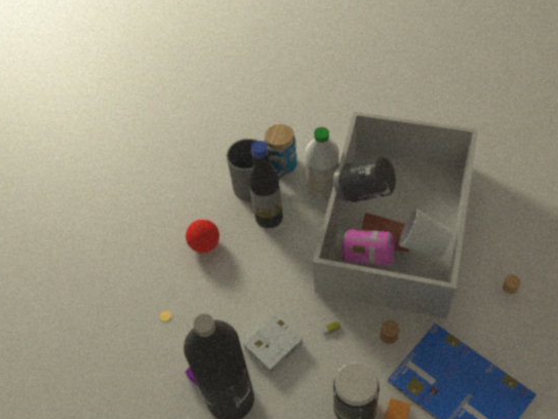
The distance from the camera to the cylinder at (389, 332) comes out to one hundred twenty-nine centimetres.
The distance from the camera to the spot at pixel (337, 12) comes out to one hundred eighty-six centimetres.
The distance from the camera to the jar at (355, 394) comes out to one hundred thirteen centimetres.
The distance from the camera to the spot at pixel (296, 130) comes out to one hundred sixty-three centimetres.
The distance from the camera to the spot at pixel (340, 168) comes out to one hundred thirty-eight centimetres.
The distance from the camera to the spot at pixel (401, 43) comes out to one hundred seventy-eight centimetres.
From where the picture was taken, the spot at pixel (500, 311) is about one hundred thirty-three centimetres away.
Along the camera's viewing axis, the spot at pixel (439, 412) is one hundred twenty-two centimetres out.
